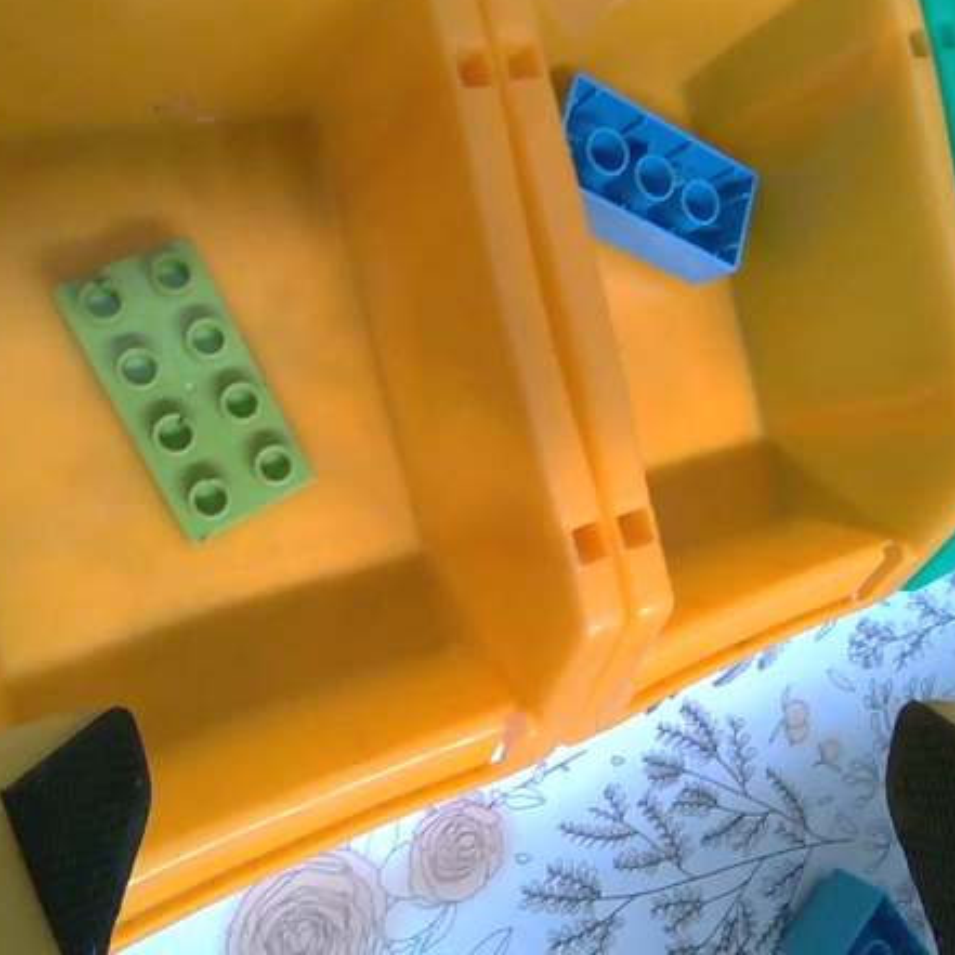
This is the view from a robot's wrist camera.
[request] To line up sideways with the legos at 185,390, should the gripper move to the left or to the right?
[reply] left
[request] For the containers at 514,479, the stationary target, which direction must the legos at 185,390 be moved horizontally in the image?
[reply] right
